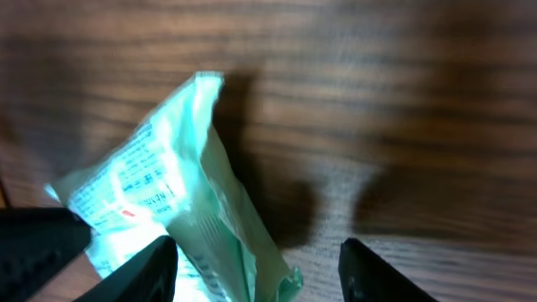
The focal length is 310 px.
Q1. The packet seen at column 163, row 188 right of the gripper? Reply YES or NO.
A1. NO

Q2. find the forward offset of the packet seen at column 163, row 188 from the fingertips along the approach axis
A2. 0.5in

